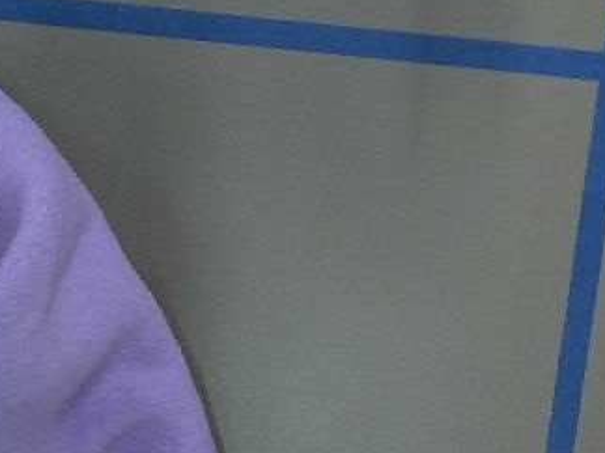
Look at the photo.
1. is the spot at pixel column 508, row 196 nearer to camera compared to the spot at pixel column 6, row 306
nope
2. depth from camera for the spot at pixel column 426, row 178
Roughly 31 cm.
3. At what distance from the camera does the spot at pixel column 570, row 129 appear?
The camera is 31 cm from the spot at pixel column 570, row 129.
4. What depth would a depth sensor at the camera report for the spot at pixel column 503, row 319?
It's 32 cm away.
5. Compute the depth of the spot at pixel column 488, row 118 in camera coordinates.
31 cm or so.
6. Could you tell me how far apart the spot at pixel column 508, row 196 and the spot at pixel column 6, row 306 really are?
Somewhere around 18 cm.
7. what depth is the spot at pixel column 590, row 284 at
Approximately 32 cm.
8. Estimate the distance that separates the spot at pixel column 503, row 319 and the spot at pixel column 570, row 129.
7 cm or so.
